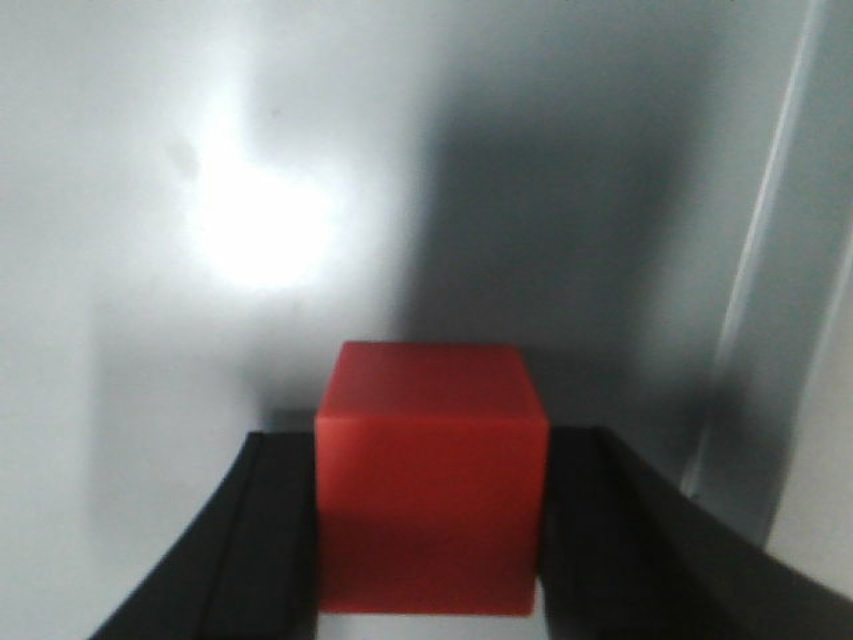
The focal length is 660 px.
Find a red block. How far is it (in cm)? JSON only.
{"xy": [433, 430], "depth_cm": 9.9}
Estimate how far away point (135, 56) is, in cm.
11.8
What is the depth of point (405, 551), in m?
0.103
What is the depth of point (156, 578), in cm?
7.9
